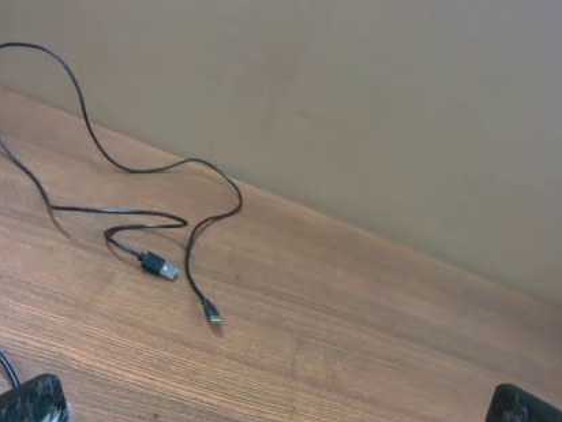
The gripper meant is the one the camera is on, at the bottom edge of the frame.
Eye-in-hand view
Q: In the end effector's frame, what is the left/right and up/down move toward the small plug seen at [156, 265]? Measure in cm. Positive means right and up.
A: [-11.0, -11.2]
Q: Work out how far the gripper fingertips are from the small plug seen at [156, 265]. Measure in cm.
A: 31.0
